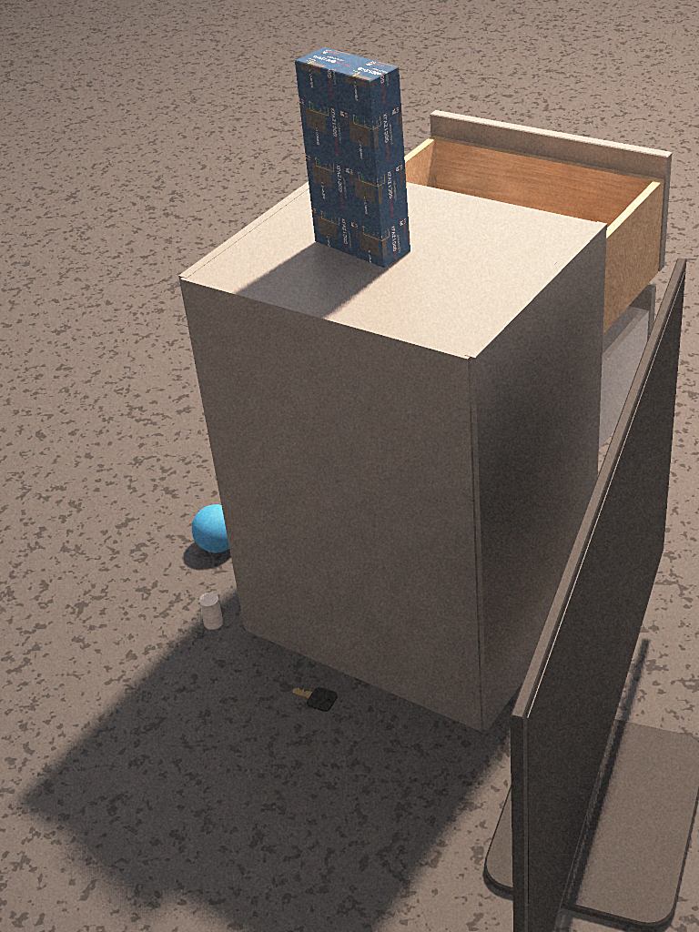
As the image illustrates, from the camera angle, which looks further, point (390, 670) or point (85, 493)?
point (85, 493)

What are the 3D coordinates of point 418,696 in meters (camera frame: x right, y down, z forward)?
(0.070, 0.236, 1.358)

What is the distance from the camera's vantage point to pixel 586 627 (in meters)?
0.952

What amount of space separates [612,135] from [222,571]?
1268mm

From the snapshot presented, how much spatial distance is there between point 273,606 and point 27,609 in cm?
31.2

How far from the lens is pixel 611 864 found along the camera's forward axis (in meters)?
1.185

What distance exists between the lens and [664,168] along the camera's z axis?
4.418 ft

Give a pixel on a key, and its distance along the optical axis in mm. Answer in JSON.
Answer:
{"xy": [318, 698], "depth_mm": 1380}

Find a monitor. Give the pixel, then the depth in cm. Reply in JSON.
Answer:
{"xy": [588, 691], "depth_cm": 101.3}

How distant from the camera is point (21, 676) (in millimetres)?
1446

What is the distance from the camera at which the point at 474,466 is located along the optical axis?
1.128 metres

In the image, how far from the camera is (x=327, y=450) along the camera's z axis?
121.9 cm

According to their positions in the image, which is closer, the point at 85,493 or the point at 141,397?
the point at 85,493

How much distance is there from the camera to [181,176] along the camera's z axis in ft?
7.913

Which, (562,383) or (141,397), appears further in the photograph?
(141,397)

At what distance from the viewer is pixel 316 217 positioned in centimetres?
121.5

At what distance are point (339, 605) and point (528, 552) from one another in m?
0.202

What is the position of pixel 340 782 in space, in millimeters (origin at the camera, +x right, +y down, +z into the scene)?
(-8, 308, 1296)

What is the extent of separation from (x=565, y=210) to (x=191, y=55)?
168.6cm
